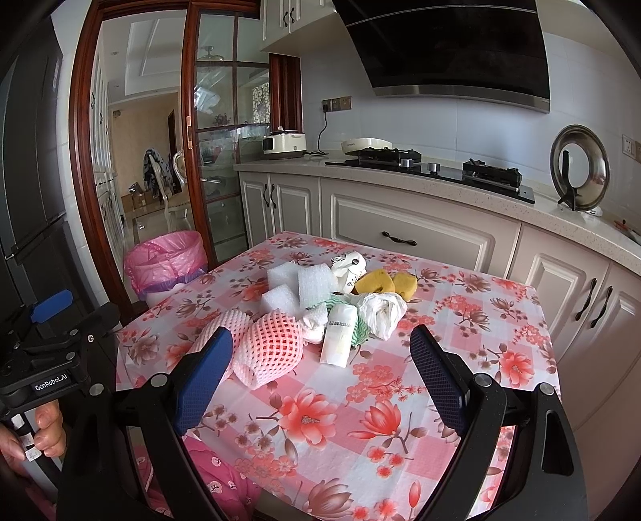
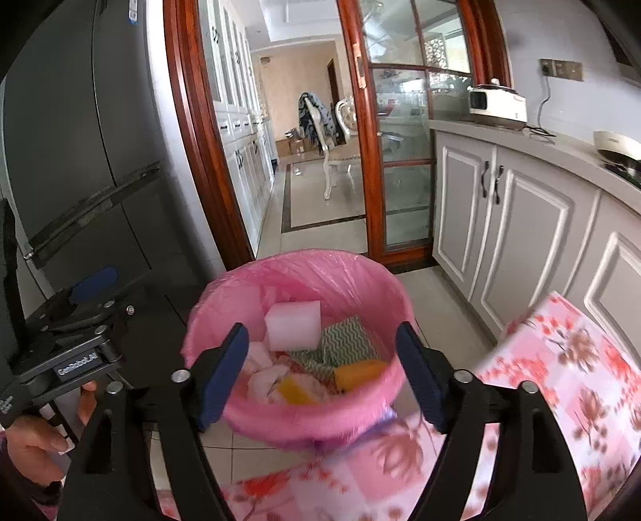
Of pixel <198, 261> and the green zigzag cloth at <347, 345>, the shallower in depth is the green zigzag cloth at <347, 345>.
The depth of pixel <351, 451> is 17.9cm.
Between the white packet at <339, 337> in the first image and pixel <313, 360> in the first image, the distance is 5.5cm.
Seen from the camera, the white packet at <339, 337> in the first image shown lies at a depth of 34.2cm.
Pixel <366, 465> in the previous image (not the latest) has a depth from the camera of 20.4cm.
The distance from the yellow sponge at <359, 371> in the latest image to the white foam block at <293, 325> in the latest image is 10.7cm.
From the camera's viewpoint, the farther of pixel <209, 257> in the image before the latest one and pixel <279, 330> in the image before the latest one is pixel <209, 257> in the image before the latest one.
